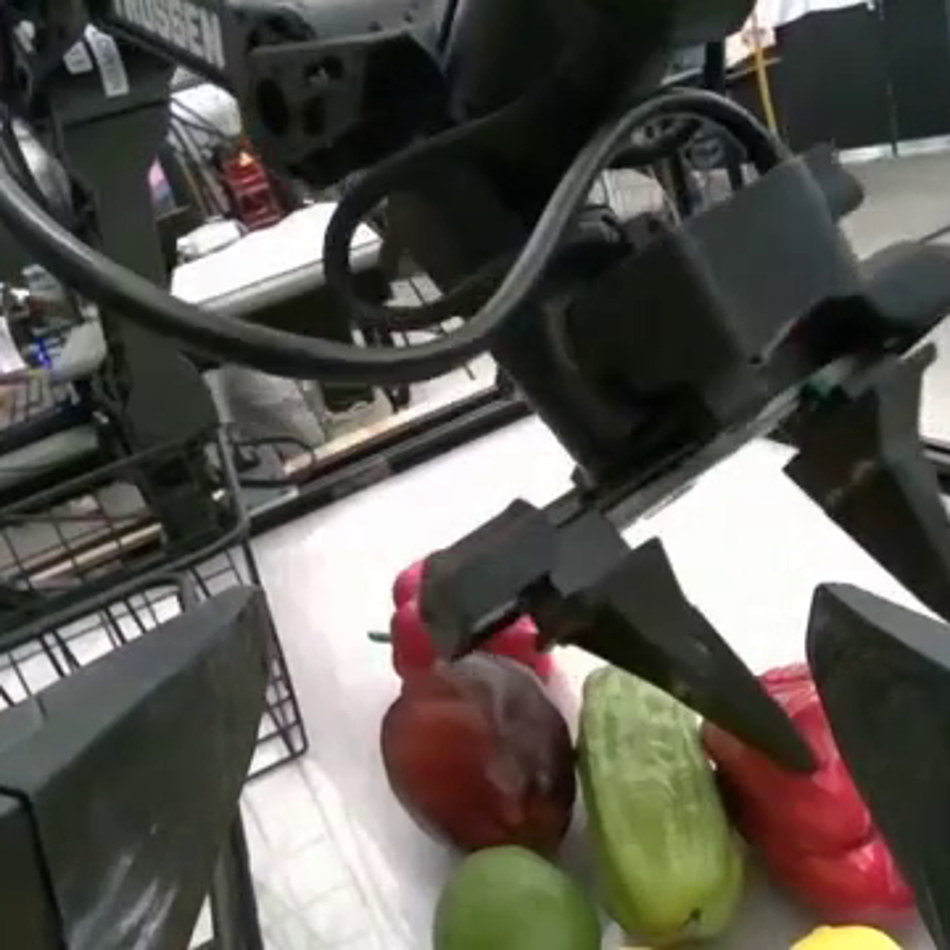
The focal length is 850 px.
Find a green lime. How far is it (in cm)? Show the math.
Location: (513, 906)
Edge pixels: (442, 898), (587, 898)
Size in pixels = 587 - 442 = 145 px
Actual size: about 4.3 cm
Depth = focal length * actual size / size in pixels = 850 * 4.3 / 145 = 25.2 cm
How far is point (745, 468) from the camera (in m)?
0.54
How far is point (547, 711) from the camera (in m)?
0.31
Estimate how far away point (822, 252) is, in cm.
19.5
